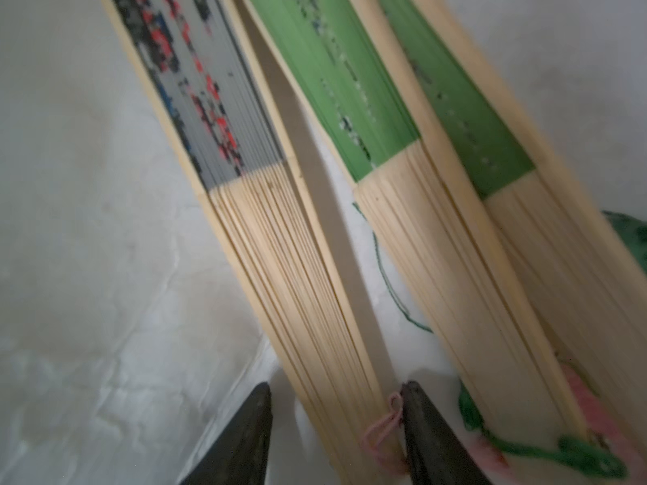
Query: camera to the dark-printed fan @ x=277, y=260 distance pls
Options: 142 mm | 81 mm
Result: 81 mm
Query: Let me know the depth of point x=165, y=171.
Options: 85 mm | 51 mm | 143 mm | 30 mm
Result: 85 mm
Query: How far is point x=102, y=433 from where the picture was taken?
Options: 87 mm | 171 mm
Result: 87 mm
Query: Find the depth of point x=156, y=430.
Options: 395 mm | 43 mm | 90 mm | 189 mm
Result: 90 mm
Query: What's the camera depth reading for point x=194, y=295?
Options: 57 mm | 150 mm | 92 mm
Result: 92 mm
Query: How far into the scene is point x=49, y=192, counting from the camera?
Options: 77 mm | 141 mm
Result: 77 mm
